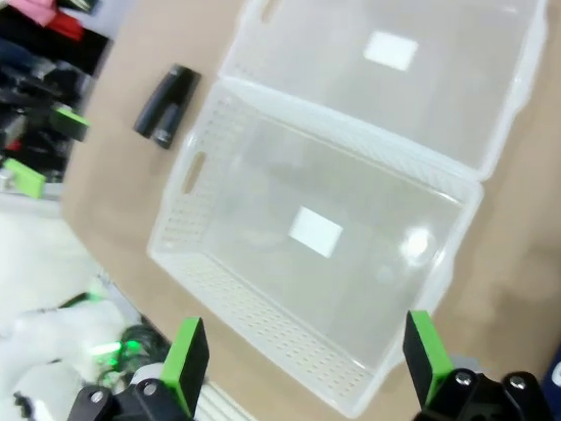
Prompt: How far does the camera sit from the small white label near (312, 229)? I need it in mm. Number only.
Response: 386

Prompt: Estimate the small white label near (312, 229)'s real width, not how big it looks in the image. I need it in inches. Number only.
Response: 1.4

